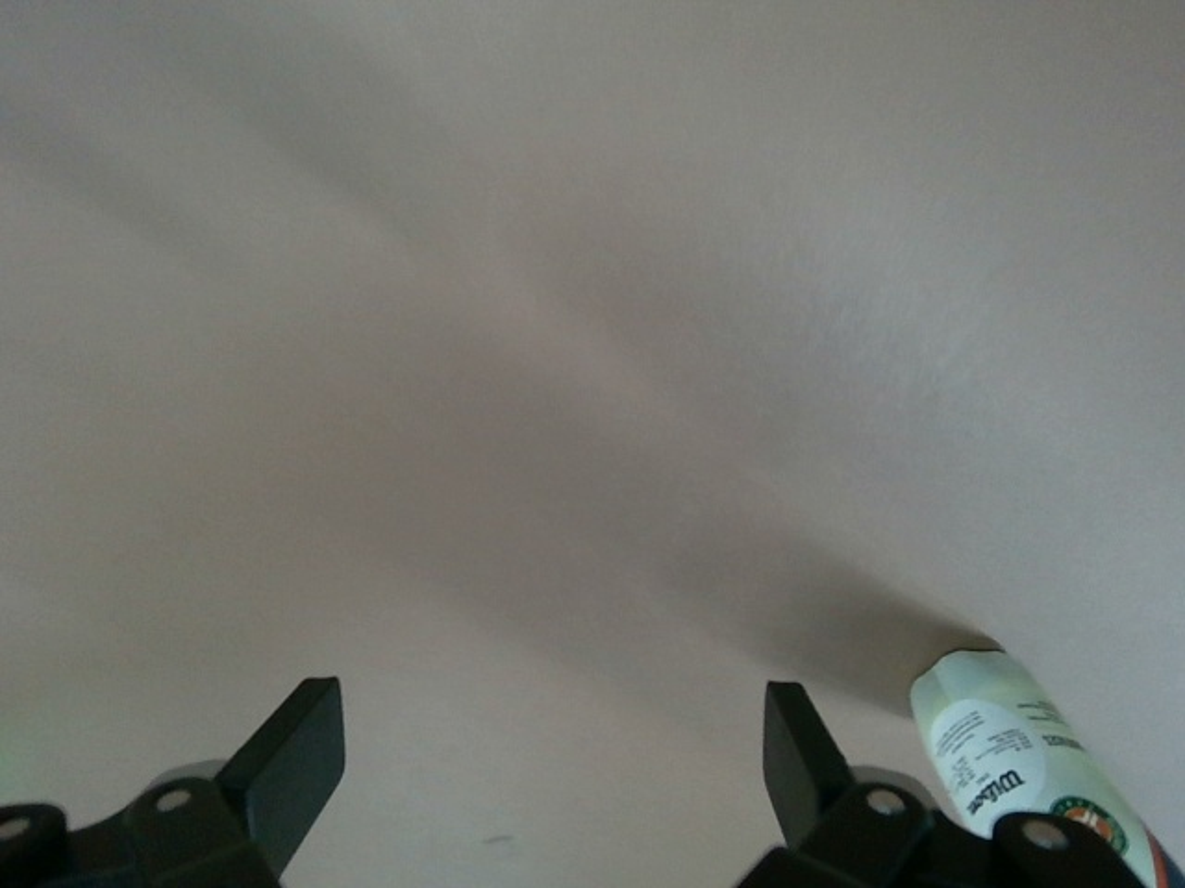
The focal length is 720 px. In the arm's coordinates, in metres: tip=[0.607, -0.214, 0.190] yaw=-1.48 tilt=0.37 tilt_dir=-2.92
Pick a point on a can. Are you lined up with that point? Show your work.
Can: pixel (1006, 753)
Where the gripper would land: (553, 399)
Gap right in the image ≈ 0.224 m
Gap up in the image ≈ -0.177 m
Image right, in the arm's axes = (cos(yaw), sin(yaw)) = (cos(-1.48), sin(-1.48)) = (0.091, -0.996)
Image up, in the arm's axes = (-sin(yaw), cos(yaw)) = (0.996, 0.091)
Move = gap right × image right + gap up × image up = 0.224 × (0.091, -0.996) + (-0.177) × (0.996, 0.091) = (-0.156, -0.239) m
Goal = tip + move = (0.607, -0.214) + (-0.156, -0.239) = (0.451, -0.453) m
Length of the move = √((-0.156)² + (-0.239)²) = 0.285 m
Lined up (within 0.02 m)? 0.285 ≥ 0.02, so no
